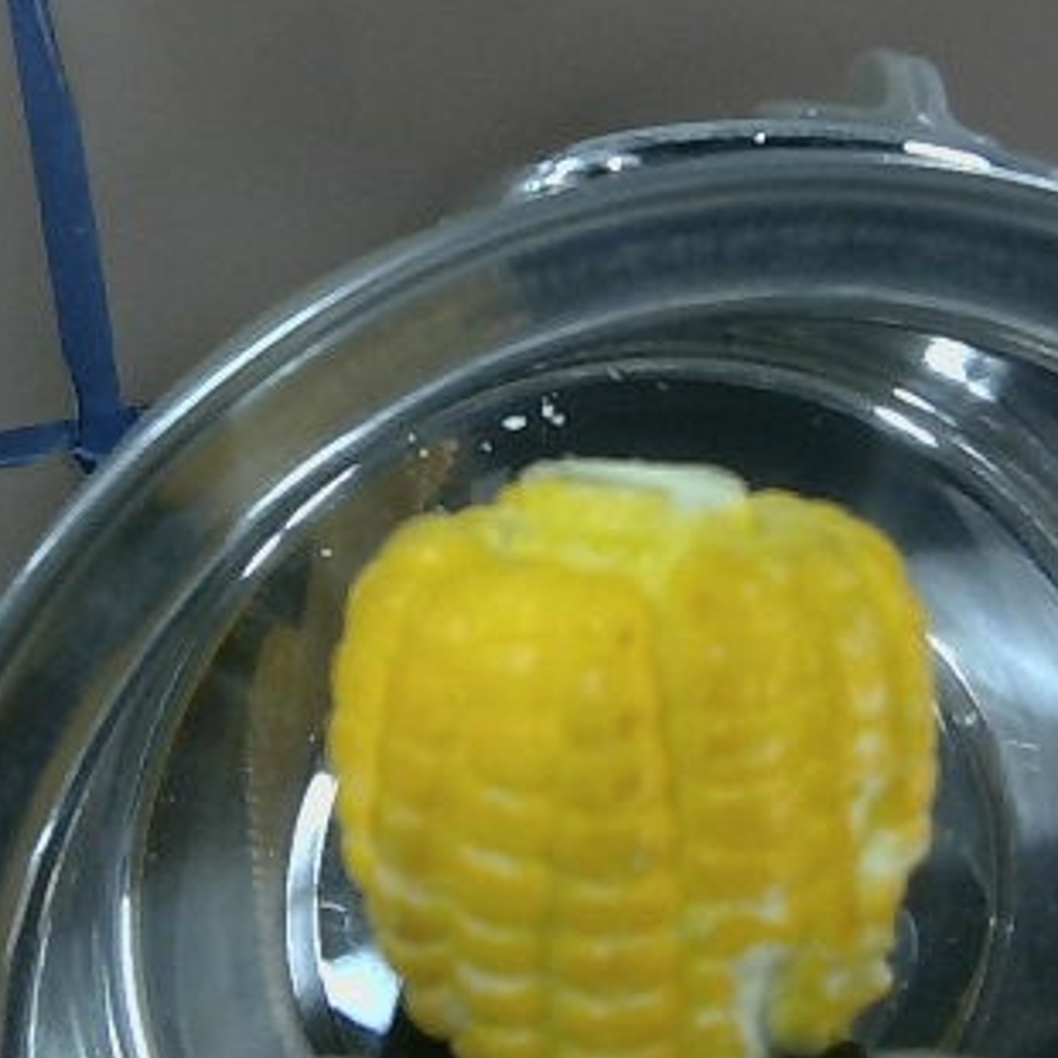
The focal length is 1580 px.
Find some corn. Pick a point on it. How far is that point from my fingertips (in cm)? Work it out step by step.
Where the fingertips would meet: at (603, 993), depth ≈ 16.0 cm
Corn: at (633, 728), depth ≈ 12.4 cm
Ahead = object depth - fingertip depth = 12.4 - 16.0 = -3.6 cm
Right of the fingertips ≈ 0.0 cm
Down from the fingertips ≈ -3.4 cm
Total distance = √(ahead² + right² + down²) = √((-3.6)² + 0.0² + (-3.4)²) = 5.0 cm
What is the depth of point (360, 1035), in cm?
27.4
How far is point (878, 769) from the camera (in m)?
0.133
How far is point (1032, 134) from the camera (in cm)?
33.3
